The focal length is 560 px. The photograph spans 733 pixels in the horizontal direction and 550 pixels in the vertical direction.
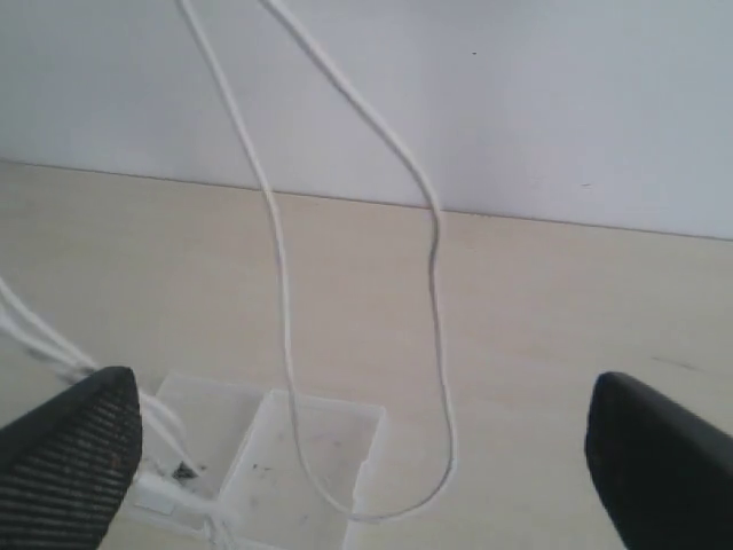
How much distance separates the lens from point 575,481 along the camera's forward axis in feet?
1.181

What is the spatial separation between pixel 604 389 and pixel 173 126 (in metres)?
0.620

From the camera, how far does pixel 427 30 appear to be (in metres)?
0.453

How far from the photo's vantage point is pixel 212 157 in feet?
2.166

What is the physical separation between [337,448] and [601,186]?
1.025ft

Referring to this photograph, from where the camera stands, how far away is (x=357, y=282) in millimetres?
524

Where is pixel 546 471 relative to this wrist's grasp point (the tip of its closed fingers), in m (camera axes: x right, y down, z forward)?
(0.118, 0.110, 0.248)

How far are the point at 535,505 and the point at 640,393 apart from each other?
11.31 inches

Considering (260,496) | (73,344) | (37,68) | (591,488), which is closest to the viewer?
(591,488)

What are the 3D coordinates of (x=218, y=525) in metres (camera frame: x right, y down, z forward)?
(-0.097, 0.182, 0.379)

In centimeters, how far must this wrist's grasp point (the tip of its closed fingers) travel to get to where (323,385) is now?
33.6

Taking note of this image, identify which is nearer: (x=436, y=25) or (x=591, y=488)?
(x=591, y=488)

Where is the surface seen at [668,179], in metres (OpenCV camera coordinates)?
(0.248, -0.060, 0.466)

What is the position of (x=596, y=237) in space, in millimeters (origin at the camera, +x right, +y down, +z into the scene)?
(209, -13, 512)

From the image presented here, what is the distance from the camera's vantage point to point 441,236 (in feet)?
1.770

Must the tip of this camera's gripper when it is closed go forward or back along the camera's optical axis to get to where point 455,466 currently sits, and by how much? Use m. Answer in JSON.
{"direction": "forward", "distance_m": 0.260}

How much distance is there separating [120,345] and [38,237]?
24.6cm

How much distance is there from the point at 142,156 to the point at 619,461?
0.700 metres

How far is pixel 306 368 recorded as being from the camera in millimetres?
462

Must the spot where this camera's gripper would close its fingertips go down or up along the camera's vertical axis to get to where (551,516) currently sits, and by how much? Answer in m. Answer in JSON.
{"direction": "down", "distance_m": 0.129}

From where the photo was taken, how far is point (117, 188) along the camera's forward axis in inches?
28.42

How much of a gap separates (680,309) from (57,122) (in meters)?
0.725

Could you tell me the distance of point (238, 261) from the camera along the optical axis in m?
0.575

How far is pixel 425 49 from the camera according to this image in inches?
18.29

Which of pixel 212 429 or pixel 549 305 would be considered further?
pixel 549 305

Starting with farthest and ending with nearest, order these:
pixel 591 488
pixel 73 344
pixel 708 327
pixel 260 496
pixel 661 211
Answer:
1. pixel 73 344
2. pixel 661 211
3. pixel 708 327
4. pixel 260 496
5. pixel 591 488

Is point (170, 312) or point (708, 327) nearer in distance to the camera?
point (708, 327)
